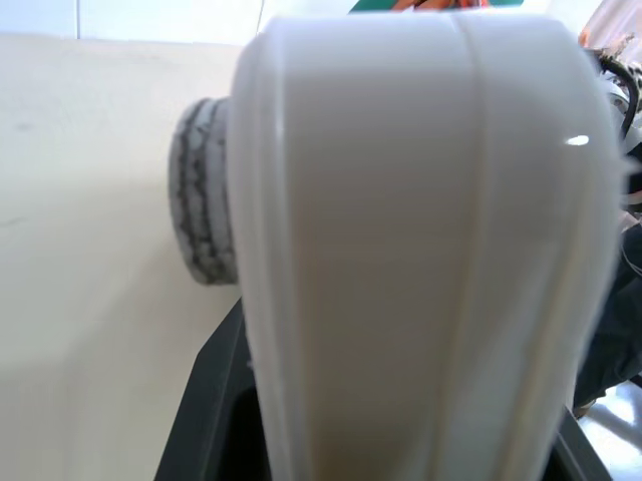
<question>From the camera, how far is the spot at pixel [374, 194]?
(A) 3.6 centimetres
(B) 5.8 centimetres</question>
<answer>(B) 5.8 centimetres</answer>
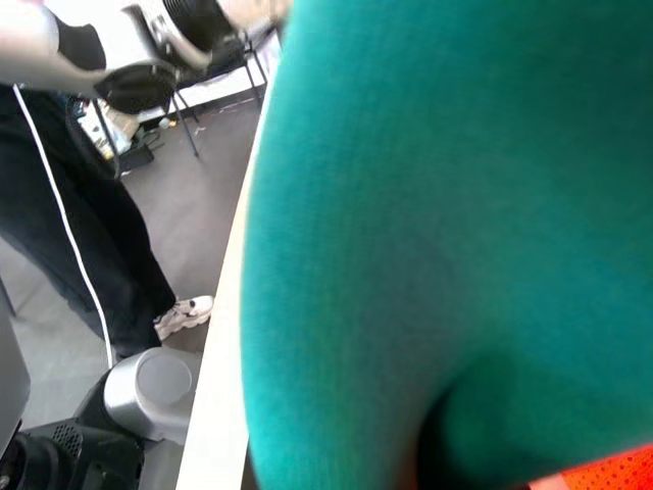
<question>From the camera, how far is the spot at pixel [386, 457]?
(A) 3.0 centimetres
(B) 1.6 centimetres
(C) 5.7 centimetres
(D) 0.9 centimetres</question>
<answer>(C) 5.7 centimetres</answer>
